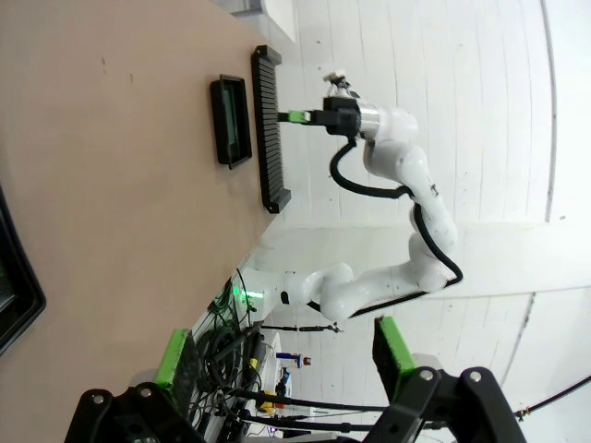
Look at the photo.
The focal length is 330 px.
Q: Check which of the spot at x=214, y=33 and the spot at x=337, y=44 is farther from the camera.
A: The spot at x=337, y=44
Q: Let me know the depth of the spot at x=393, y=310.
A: 2.28 metres
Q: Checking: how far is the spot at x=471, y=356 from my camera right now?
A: 2.26 metres
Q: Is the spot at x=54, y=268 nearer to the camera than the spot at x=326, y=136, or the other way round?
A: The spot at x=54, y=268
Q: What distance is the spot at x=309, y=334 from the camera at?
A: 2.54 metres
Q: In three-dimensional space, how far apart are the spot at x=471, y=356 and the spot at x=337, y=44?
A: 2.49 metres
